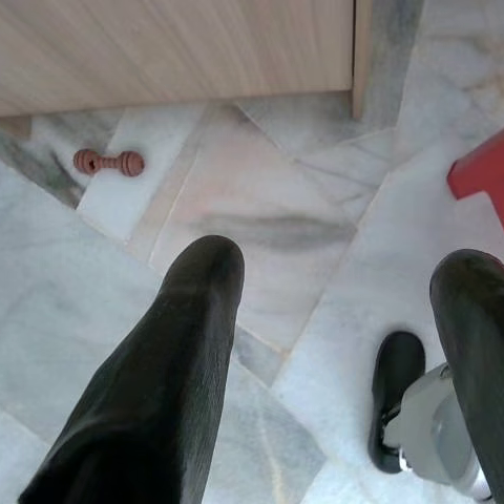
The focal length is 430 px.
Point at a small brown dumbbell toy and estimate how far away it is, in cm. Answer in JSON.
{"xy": [109, 162], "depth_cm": 68.9}
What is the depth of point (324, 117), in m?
0.672
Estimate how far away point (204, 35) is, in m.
0.445
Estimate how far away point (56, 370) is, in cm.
67.9
